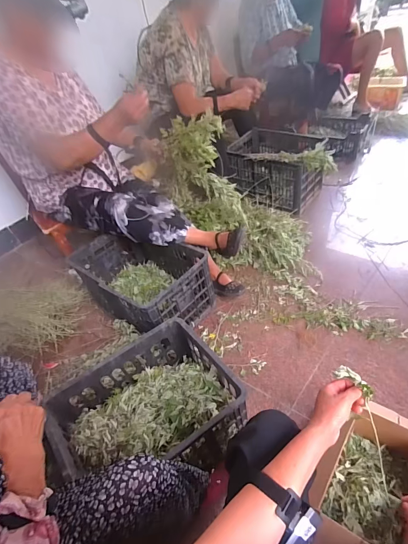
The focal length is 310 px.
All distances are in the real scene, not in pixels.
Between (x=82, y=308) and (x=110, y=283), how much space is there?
160mm

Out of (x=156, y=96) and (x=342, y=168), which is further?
(x=342, y=168)

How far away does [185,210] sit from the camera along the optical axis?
155.6 centimetres

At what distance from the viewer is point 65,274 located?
1.48m

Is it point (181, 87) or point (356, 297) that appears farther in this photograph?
point (181, 87)

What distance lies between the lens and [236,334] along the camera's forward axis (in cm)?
114.3

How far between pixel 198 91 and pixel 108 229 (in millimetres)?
894

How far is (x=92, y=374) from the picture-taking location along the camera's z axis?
32.41 inches

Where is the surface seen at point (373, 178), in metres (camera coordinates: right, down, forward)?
(1.038, -0.545, 1.883)

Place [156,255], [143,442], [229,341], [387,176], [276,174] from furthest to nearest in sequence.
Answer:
[387,176] > [276,174] > [156,255] > [229,341] > [143,442]

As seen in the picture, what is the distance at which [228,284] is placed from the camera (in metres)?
1.25

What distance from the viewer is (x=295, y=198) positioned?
5.316 ft

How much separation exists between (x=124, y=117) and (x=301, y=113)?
1.31 m

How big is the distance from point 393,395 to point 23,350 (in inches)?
52.56

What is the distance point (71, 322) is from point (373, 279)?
128.0 centimetres

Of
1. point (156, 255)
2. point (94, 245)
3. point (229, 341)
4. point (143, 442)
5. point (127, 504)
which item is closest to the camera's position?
point (127, 504)

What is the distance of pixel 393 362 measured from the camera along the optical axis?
95.1 centimetres

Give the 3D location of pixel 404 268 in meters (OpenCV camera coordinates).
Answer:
(0.897, -0.009, 1.283)

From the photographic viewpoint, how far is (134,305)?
1.03 m

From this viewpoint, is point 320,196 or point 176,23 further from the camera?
point 320,196

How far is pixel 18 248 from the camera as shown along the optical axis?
67.64 inches

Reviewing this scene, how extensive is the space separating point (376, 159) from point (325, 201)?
26.16 inches

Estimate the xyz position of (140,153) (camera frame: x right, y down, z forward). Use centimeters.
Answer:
(-25.3, -47.6, 147.1)
